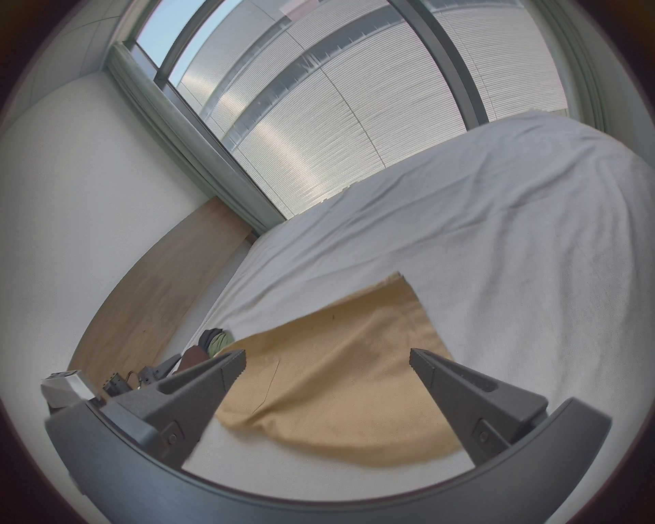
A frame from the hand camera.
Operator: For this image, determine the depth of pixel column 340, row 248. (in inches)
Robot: Approximately 19.3 in.
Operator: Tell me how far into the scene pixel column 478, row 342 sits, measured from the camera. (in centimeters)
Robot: Around 15.3 cm.
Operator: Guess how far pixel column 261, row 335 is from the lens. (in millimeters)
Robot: 328 mm, roughly.
